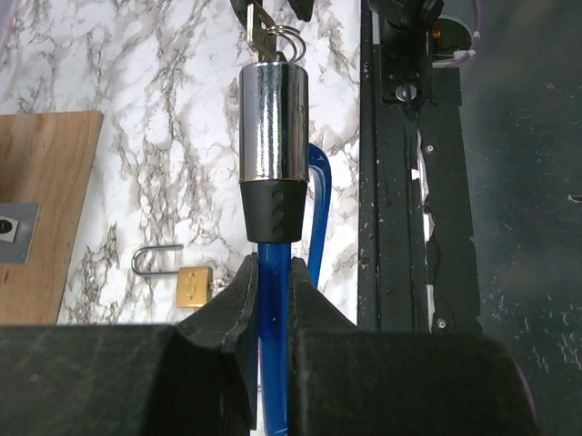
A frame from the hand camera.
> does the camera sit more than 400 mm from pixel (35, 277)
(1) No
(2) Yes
2
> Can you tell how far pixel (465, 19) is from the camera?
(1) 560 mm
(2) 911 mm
1
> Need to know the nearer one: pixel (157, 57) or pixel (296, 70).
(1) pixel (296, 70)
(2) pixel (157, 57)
1
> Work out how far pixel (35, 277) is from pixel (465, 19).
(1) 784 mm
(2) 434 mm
1
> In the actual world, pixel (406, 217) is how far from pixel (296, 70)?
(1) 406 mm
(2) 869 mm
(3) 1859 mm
1
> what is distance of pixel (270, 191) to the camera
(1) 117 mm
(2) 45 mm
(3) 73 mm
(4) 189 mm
1
